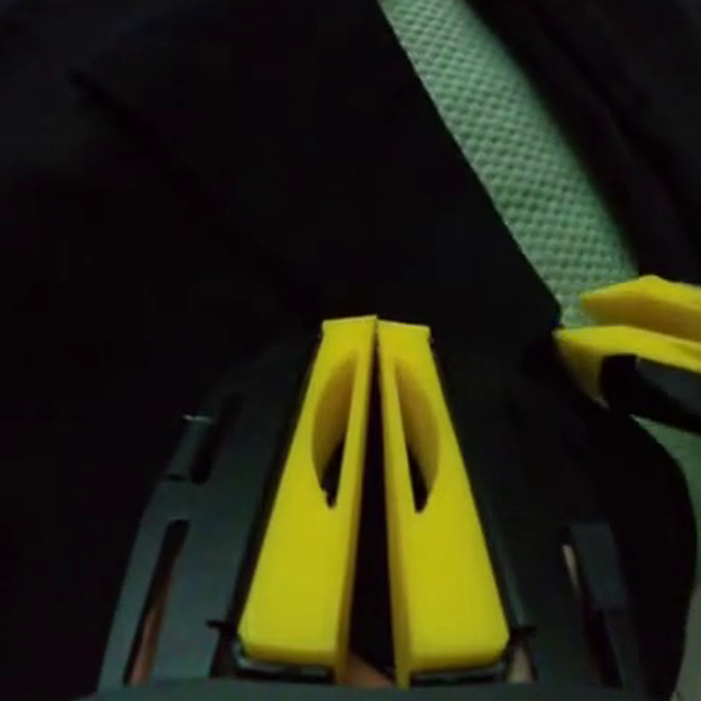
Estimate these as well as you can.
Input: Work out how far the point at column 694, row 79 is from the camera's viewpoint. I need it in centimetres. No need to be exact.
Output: 33 cm
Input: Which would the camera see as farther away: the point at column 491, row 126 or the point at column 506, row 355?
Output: the point at column 491, row 126
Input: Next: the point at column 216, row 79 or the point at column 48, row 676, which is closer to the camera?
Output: the point at column 48, row 676
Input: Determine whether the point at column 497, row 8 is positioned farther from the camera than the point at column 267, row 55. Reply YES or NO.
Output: YES
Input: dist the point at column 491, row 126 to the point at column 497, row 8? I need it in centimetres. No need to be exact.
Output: 11 cm
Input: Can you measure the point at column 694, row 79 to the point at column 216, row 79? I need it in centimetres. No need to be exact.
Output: 37 cm
